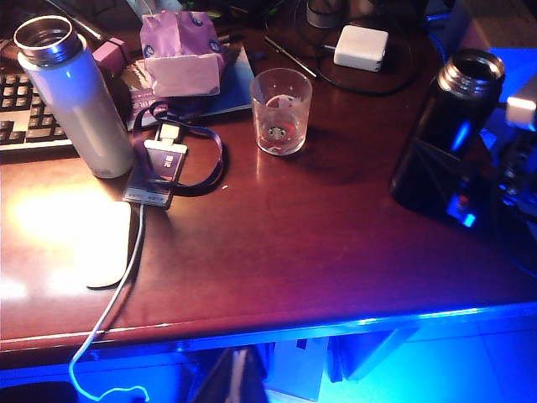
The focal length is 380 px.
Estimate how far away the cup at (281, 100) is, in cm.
50.4
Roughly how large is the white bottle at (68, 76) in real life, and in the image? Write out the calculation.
Physical size ≈ 20.3 cm
Edges: (31, 19), (128, 170)
Apparent size = sqrt((128 - 31)^2 + (170 - 19)^2) = 179 px
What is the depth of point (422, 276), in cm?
44.2
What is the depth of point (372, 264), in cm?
45.0
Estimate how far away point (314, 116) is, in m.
0.585
